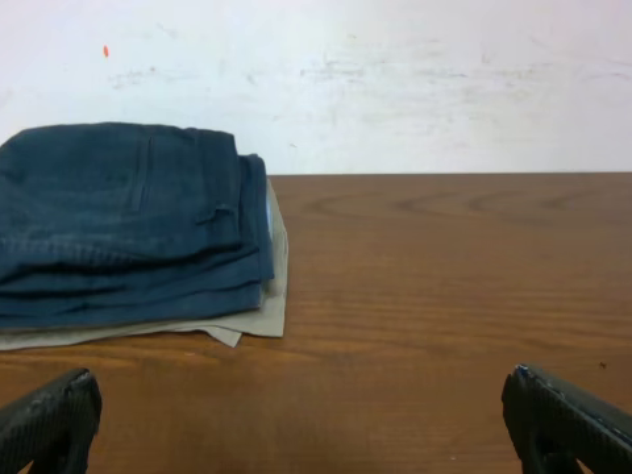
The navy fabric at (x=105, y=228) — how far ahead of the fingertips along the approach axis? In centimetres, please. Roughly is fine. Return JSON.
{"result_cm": 22}

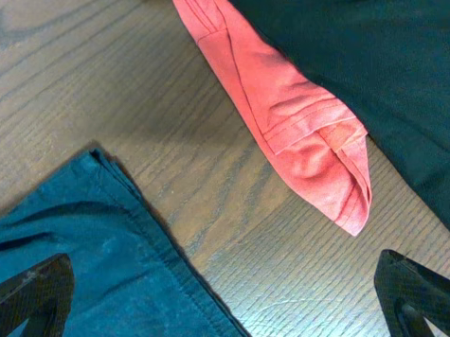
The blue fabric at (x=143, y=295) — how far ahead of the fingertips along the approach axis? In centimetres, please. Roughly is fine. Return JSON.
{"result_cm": 9}

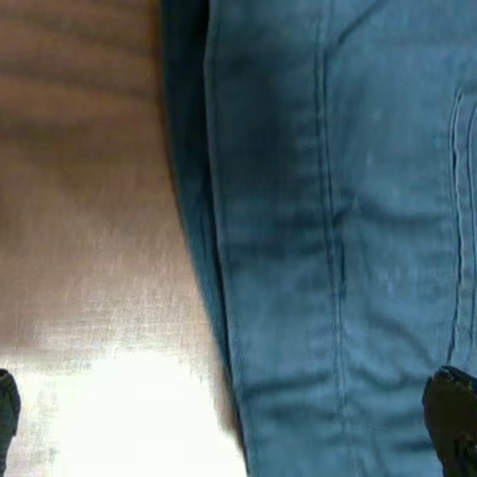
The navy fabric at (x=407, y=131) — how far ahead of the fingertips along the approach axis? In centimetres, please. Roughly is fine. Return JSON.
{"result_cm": 10}

